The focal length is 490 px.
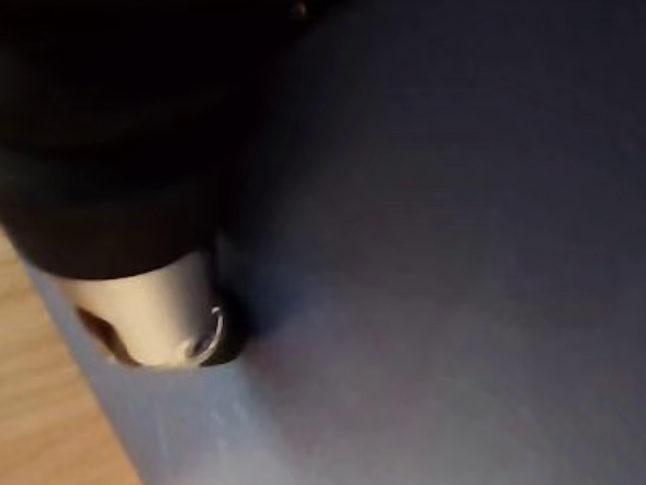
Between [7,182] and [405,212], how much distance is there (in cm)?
4.9

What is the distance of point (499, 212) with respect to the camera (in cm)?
5.5

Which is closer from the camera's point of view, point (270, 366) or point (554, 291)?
point (554, 291)

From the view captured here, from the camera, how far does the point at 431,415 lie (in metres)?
0.071

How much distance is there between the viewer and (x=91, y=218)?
0.228ft

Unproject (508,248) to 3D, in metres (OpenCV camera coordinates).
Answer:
(0.021, 0.001, 0.055)

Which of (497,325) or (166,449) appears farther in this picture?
(166,449)

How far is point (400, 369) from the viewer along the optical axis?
0.073 meters

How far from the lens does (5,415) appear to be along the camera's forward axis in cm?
27.0

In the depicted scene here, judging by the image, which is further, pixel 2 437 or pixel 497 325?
pixel 2 437

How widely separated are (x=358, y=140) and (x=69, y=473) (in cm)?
32.0

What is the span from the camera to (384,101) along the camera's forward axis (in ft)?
0.202

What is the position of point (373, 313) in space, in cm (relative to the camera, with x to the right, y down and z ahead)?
(0.8, 1.1, 7.4)

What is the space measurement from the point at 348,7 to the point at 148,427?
13.7 cm

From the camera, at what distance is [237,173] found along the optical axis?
8.6 cm

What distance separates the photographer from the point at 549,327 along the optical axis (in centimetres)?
5.4

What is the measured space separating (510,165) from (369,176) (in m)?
0.020
